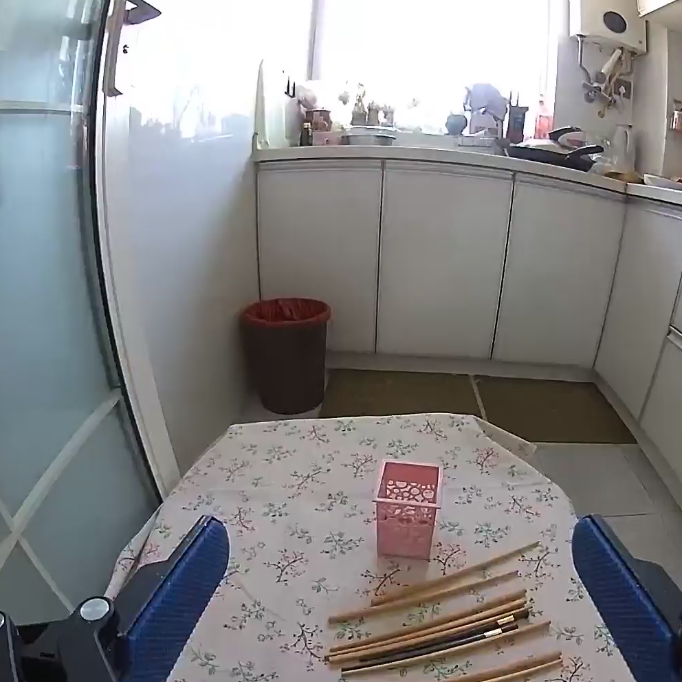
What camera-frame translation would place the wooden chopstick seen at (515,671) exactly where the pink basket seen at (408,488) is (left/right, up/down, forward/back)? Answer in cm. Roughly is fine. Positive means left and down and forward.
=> [11, -17, 16]
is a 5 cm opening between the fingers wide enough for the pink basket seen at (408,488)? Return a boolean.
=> False
